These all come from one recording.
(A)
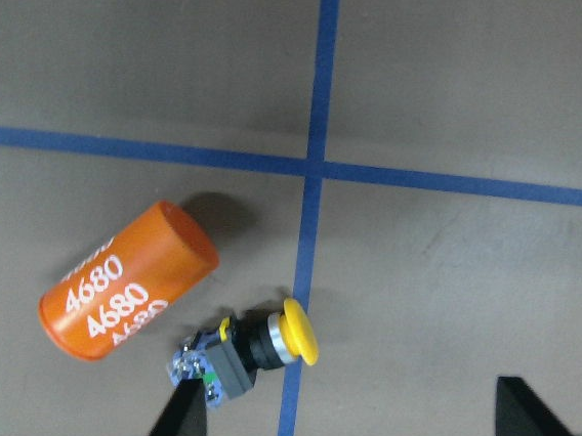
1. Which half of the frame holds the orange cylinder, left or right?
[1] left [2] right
[1]
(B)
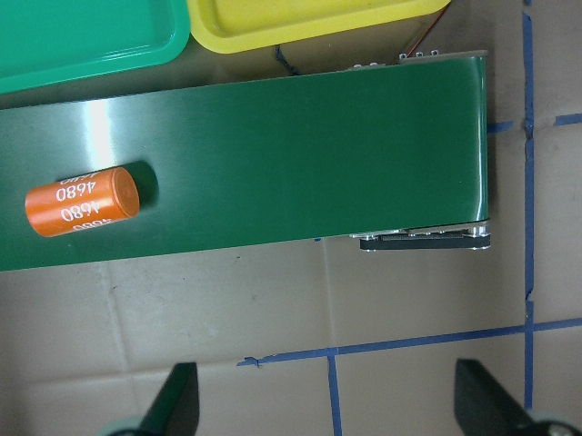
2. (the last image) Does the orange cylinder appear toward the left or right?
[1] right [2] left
[2]
